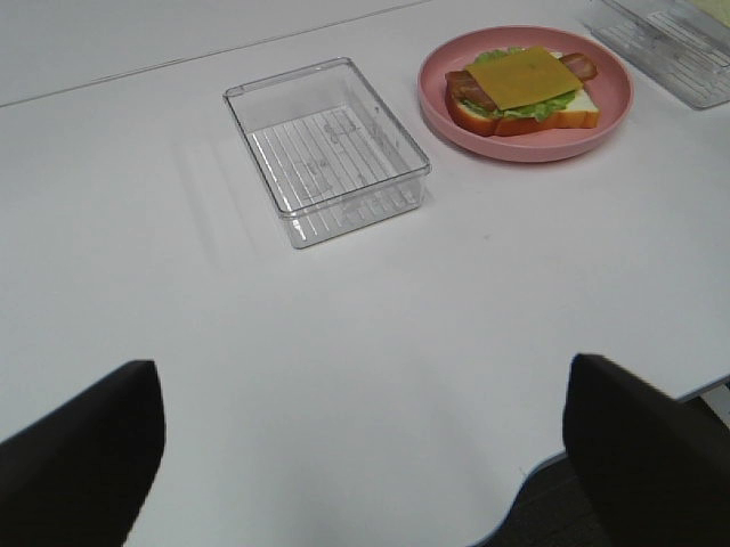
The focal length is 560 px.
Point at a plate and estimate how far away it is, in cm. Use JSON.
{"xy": [609, 90], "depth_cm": 57.2}
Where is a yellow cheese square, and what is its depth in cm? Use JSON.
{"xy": [528, 76], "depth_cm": 56.2}
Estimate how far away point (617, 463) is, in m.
0.101
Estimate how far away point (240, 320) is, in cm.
43.0
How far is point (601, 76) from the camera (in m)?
0.586
